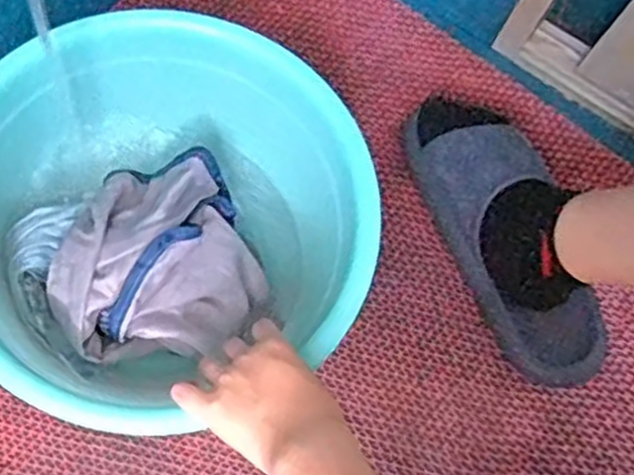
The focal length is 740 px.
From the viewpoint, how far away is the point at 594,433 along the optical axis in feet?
2.195

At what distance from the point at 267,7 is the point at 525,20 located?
0.814ft

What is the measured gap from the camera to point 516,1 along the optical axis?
76.6cm

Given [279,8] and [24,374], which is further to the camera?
[279,8]

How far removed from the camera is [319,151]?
1.999ft

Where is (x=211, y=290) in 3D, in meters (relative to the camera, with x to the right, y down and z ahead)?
(-0.085, 0.042, 0.582)

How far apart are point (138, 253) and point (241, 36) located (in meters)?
0.190

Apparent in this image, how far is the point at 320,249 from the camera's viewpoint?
0.605 meters

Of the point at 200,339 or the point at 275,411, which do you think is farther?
the point at 200,339

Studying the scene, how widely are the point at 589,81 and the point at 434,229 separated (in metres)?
0.218

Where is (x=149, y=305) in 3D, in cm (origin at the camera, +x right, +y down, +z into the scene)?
(-12.7, 5.1, 54.5)

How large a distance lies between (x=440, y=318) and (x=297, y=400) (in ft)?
0.893

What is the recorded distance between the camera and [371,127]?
74.8 cm

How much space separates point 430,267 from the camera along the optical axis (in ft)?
2.307

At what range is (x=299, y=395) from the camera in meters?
0.446

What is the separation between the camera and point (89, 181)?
657 millimetres

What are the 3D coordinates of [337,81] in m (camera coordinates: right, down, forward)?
(0.016, -0.155, 0.765)

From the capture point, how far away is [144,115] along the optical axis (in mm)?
655

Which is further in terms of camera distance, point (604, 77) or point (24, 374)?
point (604, 77)

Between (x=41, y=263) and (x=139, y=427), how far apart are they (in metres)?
0.175

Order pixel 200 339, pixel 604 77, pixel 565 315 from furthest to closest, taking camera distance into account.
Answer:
pixel 604 77 > pixel 565 315 > pixel 200 339

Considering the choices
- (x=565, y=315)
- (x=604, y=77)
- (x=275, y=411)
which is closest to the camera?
(x=275, y=411)

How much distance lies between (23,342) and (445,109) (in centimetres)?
45.3
